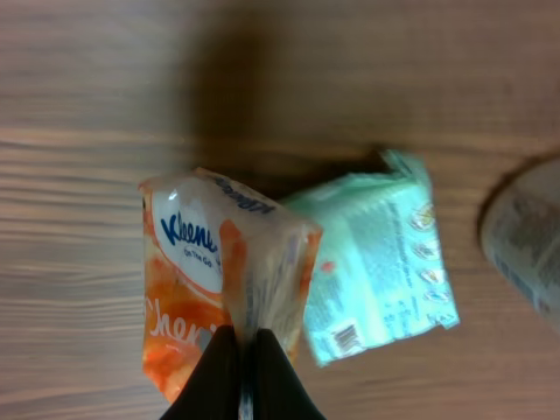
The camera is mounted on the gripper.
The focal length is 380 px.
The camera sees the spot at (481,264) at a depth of 21.0 cm.
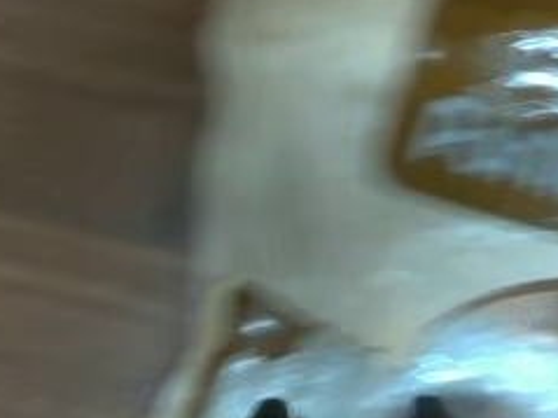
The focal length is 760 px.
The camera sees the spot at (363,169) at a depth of 15.6 cm.
